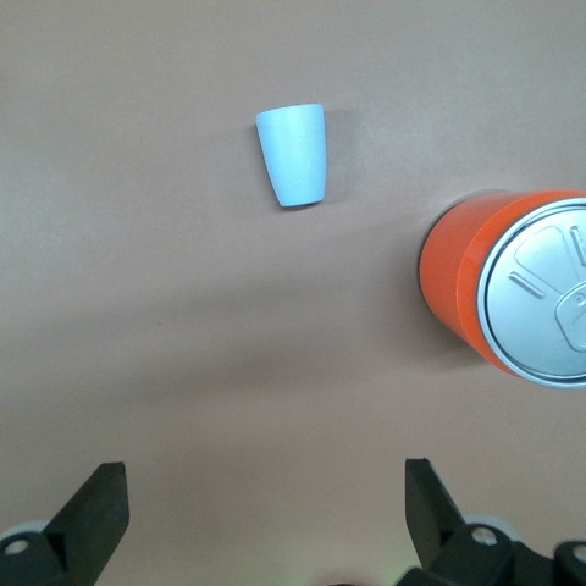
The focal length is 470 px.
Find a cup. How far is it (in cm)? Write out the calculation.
Location: (291, 131)
Edges: (288, 106), (304, 205)
Span in the image = √((304 - 288)² + (205 - 106)²) = 100 px
Physical span ≈ 10.9 cm
Distance = focal length · physical span / span in the image = 470 · 10.9 / 100 = 51.2 cm
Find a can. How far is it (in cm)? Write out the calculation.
Location: (554, 281)
Edges: (514, 373), (580, 192)
Span in the image = √((580 - 514)² + (373 - 192)²) = 193 px
Physical span ≈ 16.0 cm
Distance = focal length · physical span / span in the image = 470 · 16.0 / 193 = 39.0 cm
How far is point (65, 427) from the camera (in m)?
0.663
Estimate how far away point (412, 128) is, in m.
0.567
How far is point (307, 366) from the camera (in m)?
0.629
